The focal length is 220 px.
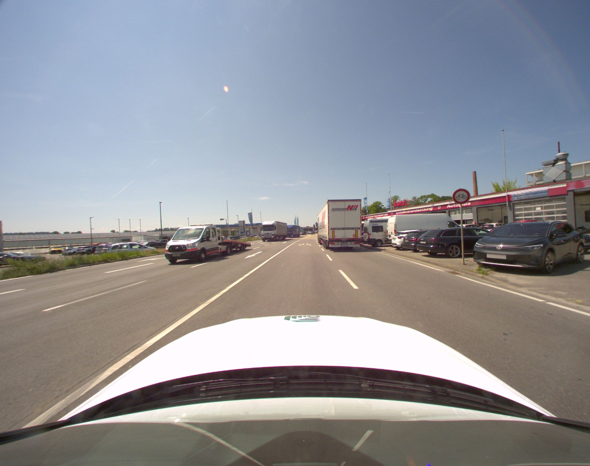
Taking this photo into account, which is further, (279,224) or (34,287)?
(279,224)

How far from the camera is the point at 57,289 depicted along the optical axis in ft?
23.2

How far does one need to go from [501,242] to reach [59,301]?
43.0 feet

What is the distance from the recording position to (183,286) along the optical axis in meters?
6.58

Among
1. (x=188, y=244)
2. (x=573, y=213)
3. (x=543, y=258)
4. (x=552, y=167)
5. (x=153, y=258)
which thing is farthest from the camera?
(x=552, y=167)

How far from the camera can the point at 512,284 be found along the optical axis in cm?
591

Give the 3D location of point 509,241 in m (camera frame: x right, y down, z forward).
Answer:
(7.01, 0.32, 7.34)

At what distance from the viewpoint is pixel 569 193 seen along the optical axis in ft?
70.1

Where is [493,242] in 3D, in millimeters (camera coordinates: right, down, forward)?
(6757, 364, 7689)

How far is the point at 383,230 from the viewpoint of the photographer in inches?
819

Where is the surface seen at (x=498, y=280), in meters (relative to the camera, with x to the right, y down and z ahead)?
(5.65, 1.37, 6.24)

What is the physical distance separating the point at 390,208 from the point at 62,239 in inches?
3843

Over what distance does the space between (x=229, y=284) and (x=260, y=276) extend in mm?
1347

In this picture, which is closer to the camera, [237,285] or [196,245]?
[237,285]

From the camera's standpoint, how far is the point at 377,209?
7601 centimetres

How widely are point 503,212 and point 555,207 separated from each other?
9.48 meters

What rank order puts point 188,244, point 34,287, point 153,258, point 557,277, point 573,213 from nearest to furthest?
point 557,277 → point 34,287 → point 188,244 → point 153,258 → point 573,213

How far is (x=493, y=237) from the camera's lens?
317 inches

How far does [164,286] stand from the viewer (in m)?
6.76

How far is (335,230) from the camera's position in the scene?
16325 mm

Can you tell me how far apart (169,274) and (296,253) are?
883cm

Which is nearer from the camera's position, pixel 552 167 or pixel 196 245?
pixel 196 245

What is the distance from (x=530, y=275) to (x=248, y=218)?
5415cm
